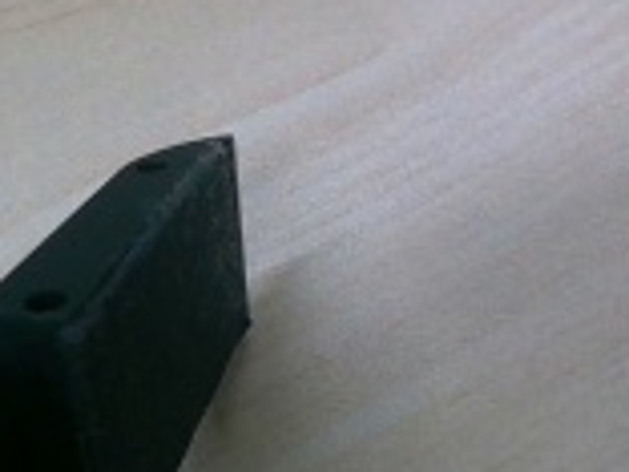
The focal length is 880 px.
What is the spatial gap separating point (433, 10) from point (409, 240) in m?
0.035

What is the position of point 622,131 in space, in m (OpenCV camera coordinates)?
(0.040, -0.013, 0.108)

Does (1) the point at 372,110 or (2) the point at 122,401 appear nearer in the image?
(2) the point at 122,401

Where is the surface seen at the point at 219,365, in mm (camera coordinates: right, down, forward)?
(-9, 13, 94)

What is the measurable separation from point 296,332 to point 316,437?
0.012m

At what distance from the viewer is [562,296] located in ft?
0.332

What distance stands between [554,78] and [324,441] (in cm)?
5.5

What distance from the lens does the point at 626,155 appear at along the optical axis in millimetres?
107

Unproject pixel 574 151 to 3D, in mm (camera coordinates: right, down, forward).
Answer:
(33, -11, 109)

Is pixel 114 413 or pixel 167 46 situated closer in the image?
pixel 114 413

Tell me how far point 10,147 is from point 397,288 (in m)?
0.055

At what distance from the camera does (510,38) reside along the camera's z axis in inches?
4.61

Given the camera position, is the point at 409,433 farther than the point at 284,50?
No

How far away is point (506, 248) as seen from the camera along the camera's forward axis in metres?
0.105

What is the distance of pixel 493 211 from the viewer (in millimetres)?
107

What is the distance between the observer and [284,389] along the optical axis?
0.339 ft

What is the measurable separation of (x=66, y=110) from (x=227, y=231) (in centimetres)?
4.4

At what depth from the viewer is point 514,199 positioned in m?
0.107

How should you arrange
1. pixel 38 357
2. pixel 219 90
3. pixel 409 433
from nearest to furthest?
pixel 38 357
pixel 409 433
pixel 219 90

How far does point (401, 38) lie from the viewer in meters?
0.120

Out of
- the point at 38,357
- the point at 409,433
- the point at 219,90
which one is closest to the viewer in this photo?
the point at 38,357

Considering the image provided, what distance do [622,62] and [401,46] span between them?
3.1 centimetres

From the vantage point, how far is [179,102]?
0.400ft
